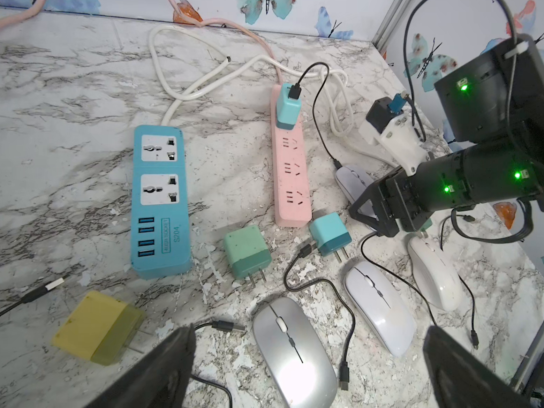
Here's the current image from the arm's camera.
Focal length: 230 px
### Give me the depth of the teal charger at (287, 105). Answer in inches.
12.4 in.

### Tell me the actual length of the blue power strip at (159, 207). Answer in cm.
16.1 cm.

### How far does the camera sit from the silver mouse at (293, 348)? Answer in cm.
23.2 cm.

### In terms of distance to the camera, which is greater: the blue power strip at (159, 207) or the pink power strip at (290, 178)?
The pink power strip.

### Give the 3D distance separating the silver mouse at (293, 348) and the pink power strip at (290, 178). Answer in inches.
7.3 in.

